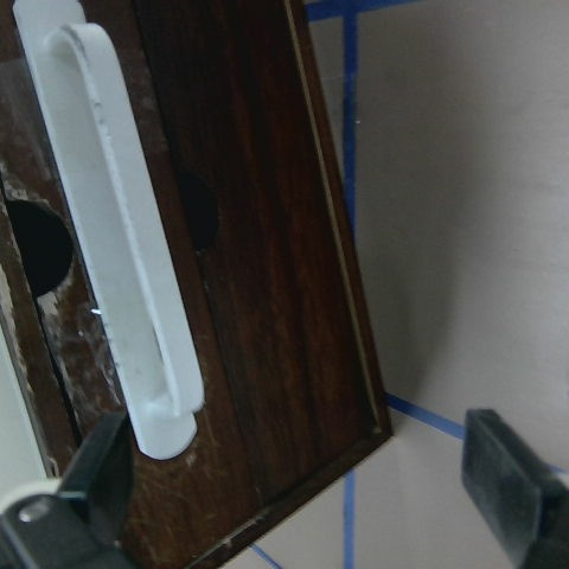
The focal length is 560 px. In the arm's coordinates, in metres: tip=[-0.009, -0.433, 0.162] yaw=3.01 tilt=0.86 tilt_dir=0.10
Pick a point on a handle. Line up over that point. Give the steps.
Handle: pixel (71, 56)
Going straight down, the gripper lands at: (556, 273)
Error right in the image ≈ -0.130 m
Error up in the image ≈ 0.099 m
Image right, in the arm's axes = (cos(yaw), sin(yaw)) = (cos(3.01), sin(3.01)) = (-0.991, 0.131)
Image up, in the arm's axes = (-sin(yaw), cos(yaw)) = (-0.131, -0.991)
Move = error right × image right + error up × image up = -0.130 × (-0.991, 0.131) + 0.099 × (-0.131, -0.991) = (0.116, -0.115) m
Goal = tip + move = (-0.009, -0.433) + (0.116, -0.115) = (0.107, -0.548) m
Length of the move = √(0.116² + (-0.115)²) = 0.163 m
Lined up to begin with (within 0.02 m)? 0.163 ≥ 0.02, so no
